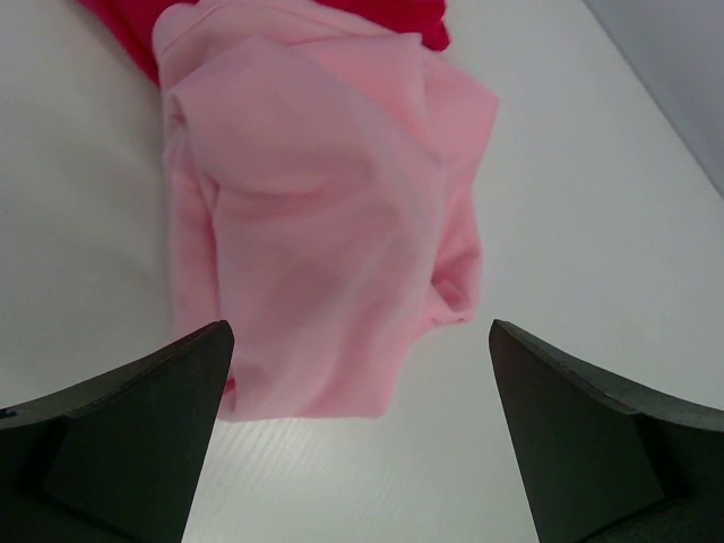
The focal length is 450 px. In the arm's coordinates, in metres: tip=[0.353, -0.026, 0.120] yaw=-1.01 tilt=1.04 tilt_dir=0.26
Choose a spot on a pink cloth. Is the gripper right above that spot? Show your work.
Pink cloth: pixel (325, 138)
Where the gripper would land: (299, 325)
Gap right in the image: about 0.003 m
Gap up in the image: about 0.081 m
Image right, in the arm's axes = (cos(yaw), sin(yaw)) = (cos(-1.01), sin(-1.01)) = (0.532, -0.847)
Image up, in the arm's axes = (-sin(yaw), cos(yaw)) = (0.847, 0.532)
Move = gap right * image right + gap up * image up = 0.003 * (0.532, -0.847) + 0.081 * (0.847, 0.532) = (0.070, 0.041) m
New position = tip + move = (0.353, -0.026) + (0.070, 0.041) = (0.423, 0.015) m
Distance to move = sqrt(0.070^2 + 0.041^2) = 0.081 m
Lined up (within 0.02 m)? 0.081 >= 0.02, so no
